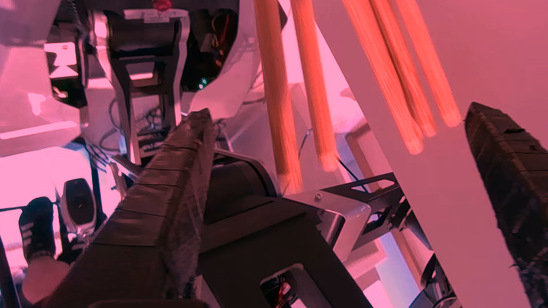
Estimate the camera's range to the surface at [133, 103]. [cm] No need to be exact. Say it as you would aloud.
seventy-eight centimetres
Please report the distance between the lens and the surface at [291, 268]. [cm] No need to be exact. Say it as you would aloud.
forty-five centimetres
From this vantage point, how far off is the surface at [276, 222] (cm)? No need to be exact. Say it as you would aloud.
forty-eight centimetres
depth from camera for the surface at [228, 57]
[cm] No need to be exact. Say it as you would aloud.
seventy-eight centimetres
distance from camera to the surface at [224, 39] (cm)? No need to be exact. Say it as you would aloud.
seventy-six centimetres
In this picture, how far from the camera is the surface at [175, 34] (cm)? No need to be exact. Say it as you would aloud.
seventy-one centimetres
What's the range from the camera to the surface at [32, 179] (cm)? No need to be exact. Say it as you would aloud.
one hundred thirty-eight centimetres
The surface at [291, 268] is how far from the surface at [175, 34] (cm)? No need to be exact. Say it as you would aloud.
forty-nine centimetres
